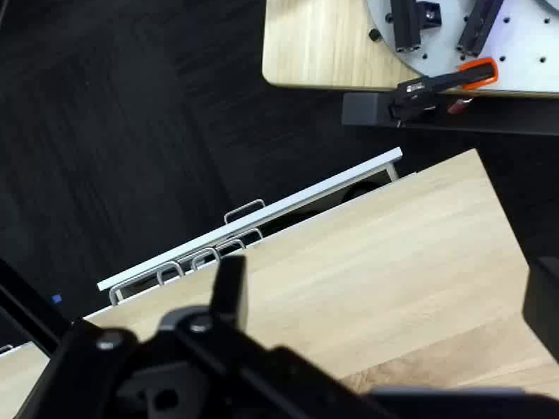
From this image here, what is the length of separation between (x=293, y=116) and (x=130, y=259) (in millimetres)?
617

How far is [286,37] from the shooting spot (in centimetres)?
54.6

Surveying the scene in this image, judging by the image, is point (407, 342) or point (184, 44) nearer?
point (407, 342)

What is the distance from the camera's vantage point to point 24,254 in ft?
5.12

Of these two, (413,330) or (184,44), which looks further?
(184,44)

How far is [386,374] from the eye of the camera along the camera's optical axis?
0.48 metres

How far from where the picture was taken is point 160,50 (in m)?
1.45

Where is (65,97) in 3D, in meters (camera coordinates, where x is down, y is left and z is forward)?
(-0.321, 0.614, 1.512)

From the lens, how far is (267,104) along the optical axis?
1.39m

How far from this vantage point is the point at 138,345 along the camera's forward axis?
0.11 m

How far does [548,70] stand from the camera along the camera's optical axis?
458mm

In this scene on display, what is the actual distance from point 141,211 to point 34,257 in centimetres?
37.1

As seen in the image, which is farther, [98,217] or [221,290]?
[98,217]

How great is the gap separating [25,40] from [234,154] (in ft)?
2.33

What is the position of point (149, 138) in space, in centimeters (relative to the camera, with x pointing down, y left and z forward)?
(-19.8, 36.1, 146.2)

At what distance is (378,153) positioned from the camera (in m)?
1.33

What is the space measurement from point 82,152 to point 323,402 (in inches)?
60.90

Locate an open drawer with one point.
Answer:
(289, 204)
